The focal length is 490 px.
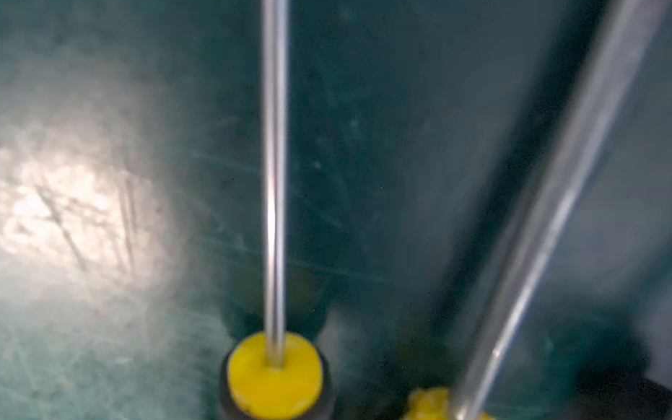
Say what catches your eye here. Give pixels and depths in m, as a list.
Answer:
- screwdriver (276,380): 0.069 m

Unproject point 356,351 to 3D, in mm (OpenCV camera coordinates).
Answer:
(3, 22, 84)

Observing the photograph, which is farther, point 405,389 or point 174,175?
point 405,389

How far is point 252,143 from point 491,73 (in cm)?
3.0

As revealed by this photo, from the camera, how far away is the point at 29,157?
58 millimetres

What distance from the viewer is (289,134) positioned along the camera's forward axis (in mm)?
62

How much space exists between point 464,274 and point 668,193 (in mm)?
28

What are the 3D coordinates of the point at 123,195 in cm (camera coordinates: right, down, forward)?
(-2.9, -0.2, 6.3)

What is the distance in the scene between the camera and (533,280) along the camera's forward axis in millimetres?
73

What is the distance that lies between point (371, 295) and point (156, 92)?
0.141 ft

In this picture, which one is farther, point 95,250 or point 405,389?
point 405,389

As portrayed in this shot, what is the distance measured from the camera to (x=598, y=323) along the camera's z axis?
0.088m

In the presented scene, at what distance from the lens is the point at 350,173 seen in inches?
2.61

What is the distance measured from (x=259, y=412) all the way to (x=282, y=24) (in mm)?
48

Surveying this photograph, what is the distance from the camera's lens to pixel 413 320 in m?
0.082

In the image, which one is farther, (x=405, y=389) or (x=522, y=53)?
(x=405, y=389)

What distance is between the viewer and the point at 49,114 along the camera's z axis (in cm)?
5.6

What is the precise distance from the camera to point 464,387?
0.079 m
